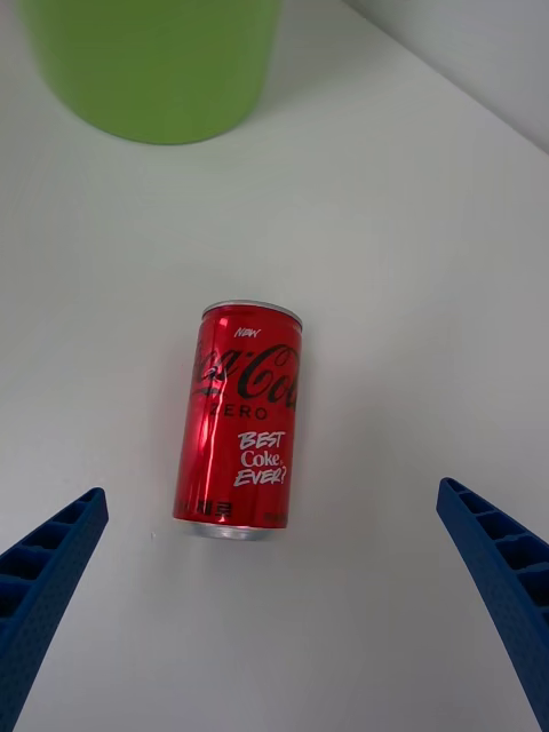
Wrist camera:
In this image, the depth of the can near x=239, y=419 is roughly 19.2cm.
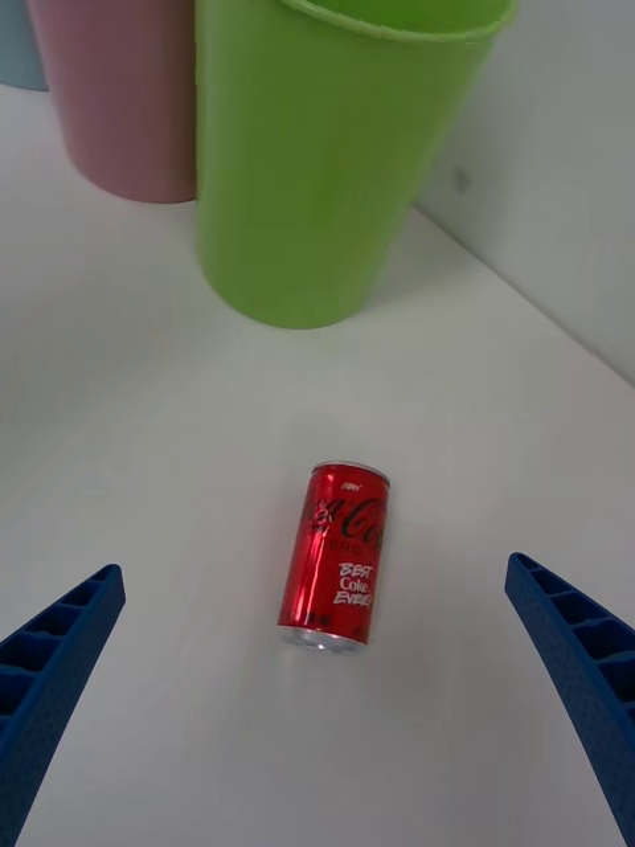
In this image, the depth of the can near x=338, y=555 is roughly 28.9cm.
